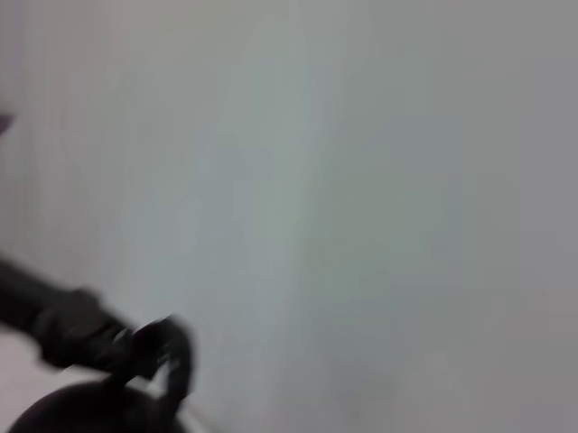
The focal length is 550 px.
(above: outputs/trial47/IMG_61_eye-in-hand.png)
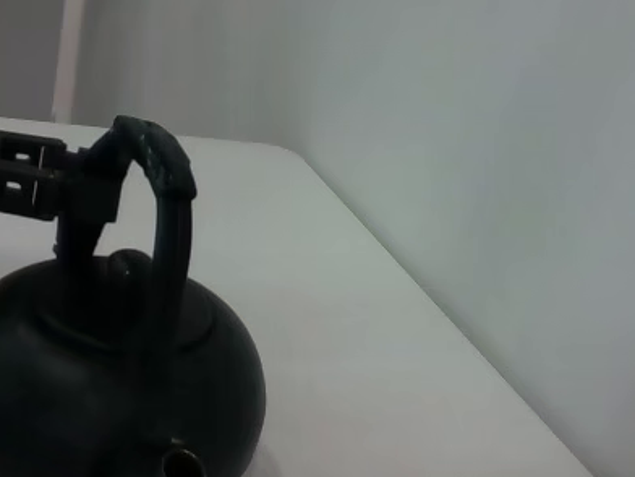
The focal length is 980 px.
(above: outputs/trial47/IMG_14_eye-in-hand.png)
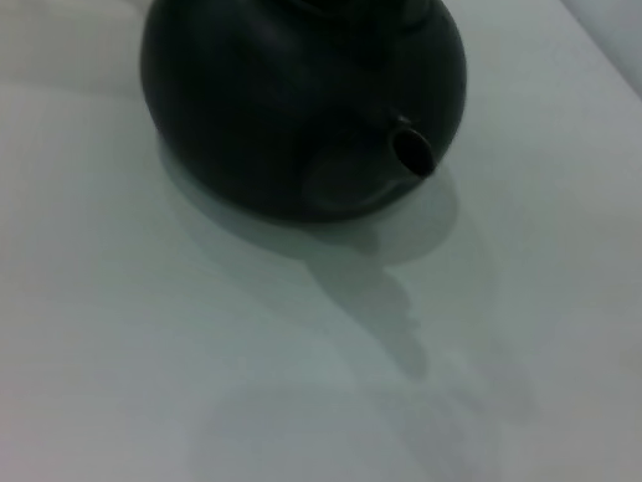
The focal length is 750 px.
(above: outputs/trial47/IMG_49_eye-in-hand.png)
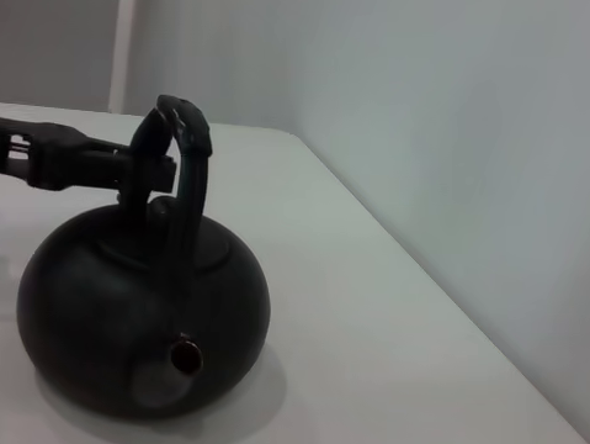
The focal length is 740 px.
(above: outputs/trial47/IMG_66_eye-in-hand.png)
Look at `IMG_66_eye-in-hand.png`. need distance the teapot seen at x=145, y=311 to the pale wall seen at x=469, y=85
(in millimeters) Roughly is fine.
321mm
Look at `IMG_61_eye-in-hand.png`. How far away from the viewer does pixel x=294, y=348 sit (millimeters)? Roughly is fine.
497mm
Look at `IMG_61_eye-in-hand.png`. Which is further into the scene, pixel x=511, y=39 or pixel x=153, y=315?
pixel x=153, y=315
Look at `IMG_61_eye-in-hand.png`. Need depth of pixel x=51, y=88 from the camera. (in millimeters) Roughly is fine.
855mm
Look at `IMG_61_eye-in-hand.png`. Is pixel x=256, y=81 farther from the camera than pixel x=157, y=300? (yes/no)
no
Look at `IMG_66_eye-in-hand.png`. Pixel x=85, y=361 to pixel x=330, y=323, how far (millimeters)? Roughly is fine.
202mm
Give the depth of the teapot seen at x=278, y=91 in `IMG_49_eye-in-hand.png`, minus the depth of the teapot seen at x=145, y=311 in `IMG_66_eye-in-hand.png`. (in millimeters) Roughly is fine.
-94mm
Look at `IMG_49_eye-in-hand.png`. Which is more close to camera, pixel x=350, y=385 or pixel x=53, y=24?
pixel x=350, y=385
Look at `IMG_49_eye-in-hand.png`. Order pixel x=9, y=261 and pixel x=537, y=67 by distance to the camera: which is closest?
pixel x=9, y=261
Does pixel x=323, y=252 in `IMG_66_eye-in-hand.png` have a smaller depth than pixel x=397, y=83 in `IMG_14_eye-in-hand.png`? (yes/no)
yes
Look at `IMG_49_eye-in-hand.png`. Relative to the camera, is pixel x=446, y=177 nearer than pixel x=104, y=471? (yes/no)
no
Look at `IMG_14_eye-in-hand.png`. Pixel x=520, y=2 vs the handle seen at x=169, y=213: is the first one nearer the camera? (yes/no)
no
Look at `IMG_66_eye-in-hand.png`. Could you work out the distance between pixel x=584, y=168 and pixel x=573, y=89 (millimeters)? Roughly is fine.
49mm
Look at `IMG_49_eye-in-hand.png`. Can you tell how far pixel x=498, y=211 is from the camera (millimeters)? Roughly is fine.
354mm
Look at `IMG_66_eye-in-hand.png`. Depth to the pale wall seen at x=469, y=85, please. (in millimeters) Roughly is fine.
549mm
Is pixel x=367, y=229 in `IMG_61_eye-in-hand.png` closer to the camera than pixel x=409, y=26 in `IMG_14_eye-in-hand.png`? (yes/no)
yes
